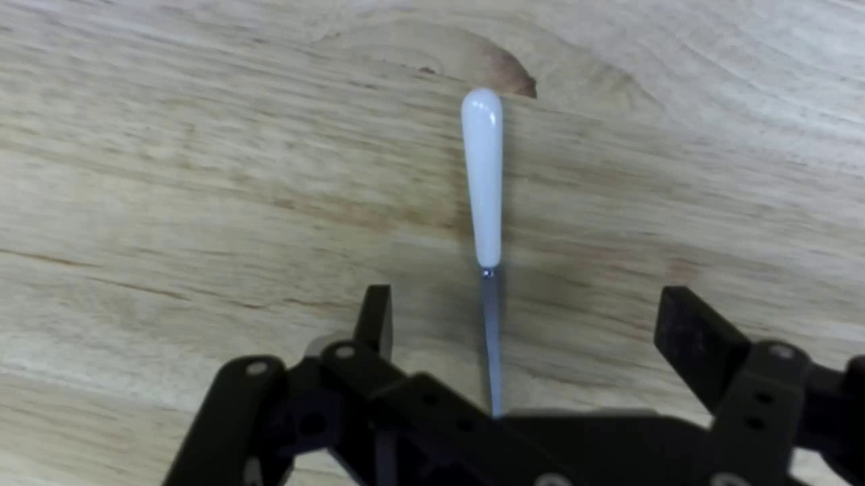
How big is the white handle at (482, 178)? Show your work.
Physical span ≈ 6.1 cm
Edge pixels: (482, 88), (482, 266)
Span in pixels = 266 - 88 = 178 px
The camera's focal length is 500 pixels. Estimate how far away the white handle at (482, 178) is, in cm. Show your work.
Depth = focal length × physical span / span in pixels = 500 × 6.1 / 178 = 17.1 cm
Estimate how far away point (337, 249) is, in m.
0.185
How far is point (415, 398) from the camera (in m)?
0.091
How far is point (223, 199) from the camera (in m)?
0.181
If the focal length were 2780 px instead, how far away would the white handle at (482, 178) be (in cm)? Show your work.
Depth = focal length × physical span / span in pixels = 2780 × 6.1 / 178 = 95.3 cm
